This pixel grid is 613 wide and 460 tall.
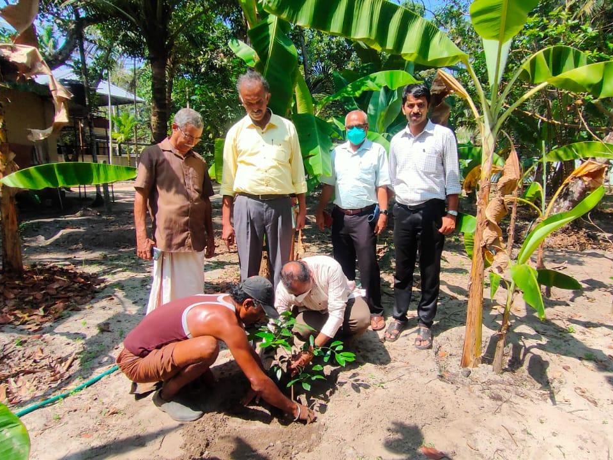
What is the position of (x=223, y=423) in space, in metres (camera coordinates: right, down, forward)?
(-0.47, 1.12, 2.30)

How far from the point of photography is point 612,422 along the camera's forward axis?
2278 mm

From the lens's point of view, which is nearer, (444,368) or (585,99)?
(444,368)

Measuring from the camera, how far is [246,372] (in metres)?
2.07

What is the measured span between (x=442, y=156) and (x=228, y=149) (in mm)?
1592

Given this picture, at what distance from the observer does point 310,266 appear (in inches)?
103

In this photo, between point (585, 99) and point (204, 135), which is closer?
point (585, 99)

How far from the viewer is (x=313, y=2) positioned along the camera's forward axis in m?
2.50

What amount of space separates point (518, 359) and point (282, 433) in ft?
5.97

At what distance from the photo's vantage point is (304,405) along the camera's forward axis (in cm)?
242

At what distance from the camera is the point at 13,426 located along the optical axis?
1.43 m

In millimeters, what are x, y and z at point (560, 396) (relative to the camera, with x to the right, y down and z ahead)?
(1650, 1080, 2504)

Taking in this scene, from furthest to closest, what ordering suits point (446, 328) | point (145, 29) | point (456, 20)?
point (456, 20), point (145, 29), point (446, 328)

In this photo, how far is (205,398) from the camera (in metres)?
2.51

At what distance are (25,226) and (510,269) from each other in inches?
304

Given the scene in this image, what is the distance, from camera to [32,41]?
314 cm

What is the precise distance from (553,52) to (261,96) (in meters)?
1.91

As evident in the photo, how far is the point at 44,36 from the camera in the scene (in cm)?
1508

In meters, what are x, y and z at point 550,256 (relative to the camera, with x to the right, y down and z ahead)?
(3.73, 0.40, 5.89)

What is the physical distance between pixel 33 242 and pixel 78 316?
3635 millimetres

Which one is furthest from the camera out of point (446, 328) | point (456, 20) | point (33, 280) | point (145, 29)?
point (456, 20)

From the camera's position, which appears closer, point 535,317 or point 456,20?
point 535,317

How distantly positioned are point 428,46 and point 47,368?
330 centimetres
